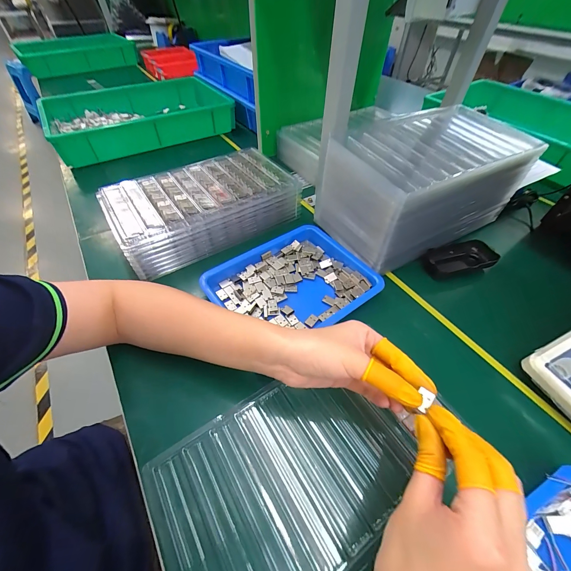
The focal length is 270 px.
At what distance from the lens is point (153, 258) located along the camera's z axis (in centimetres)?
41.5

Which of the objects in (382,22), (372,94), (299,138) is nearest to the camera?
(382,22)

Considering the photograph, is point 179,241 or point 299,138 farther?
point 299,138

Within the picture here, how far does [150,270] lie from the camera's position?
42.8 cm

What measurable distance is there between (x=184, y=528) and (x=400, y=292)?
14.37 inches

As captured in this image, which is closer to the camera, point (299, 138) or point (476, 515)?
point (476, 515)

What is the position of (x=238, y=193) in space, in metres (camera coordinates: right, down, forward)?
(-0.078, -0.151, 0.452)

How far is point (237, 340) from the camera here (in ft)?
0.805

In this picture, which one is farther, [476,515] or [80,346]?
[80,346]

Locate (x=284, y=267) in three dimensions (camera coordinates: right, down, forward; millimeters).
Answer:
(-1, -28, 422)

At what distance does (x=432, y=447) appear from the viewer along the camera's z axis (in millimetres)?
195

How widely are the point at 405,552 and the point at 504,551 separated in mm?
55

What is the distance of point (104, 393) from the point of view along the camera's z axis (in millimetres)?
1232

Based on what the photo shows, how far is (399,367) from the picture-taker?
240 mm

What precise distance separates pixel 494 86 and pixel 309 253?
27.53 inches

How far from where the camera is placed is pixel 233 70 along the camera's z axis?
71.6 cm

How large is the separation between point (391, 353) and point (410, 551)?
13.1 centimetres

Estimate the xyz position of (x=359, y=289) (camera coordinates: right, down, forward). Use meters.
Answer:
(0.105, 0.006, 0.392)

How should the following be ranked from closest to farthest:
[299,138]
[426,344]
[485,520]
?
[485,520], [426,344], [299,138]

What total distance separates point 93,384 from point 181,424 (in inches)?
48.58

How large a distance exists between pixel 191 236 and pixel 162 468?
293 millimetres

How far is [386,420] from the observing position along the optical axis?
29.4cm

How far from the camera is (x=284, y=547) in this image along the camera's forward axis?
23.2 centimetres
